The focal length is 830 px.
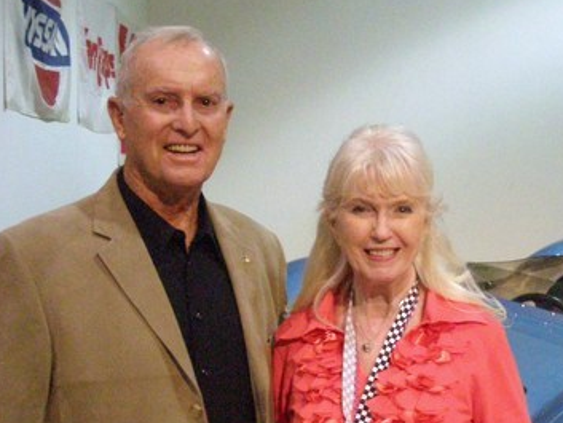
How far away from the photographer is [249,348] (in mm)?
1274

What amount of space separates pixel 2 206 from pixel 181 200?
2404 mm

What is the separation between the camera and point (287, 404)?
1.36m

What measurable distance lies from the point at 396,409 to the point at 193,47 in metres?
0.61

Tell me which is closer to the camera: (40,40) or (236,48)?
(40,40)

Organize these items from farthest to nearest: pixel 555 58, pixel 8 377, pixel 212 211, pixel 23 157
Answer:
pixel 555 58 > pixel 23 157 > pixel 212 211 > pixel 8 377

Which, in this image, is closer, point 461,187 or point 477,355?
point 477,355

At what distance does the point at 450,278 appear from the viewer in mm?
1344

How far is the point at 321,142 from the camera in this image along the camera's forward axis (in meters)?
6.62

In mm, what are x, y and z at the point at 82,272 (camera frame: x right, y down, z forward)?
(-281, 86, 1178)

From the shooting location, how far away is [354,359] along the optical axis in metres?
1.30

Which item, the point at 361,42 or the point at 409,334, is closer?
the point at 409,334

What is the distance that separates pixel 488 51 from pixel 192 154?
18.6ft

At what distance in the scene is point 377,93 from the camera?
6594 millimetres

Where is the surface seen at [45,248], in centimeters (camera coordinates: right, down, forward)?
(-33, 5, 118)

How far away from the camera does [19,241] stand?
46.2 inches

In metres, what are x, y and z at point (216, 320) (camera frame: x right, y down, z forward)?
(-0.10, 0.17, 1.27)

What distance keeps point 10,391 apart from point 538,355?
183 centimetres

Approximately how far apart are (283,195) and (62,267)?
18.0 ft

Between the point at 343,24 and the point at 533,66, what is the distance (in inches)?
59.1

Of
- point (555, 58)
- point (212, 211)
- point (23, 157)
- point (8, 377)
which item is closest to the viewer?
point (8, 377)

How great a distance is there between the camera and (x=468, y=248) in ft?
21.7

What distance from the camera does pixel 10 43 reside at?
3465 millimetres
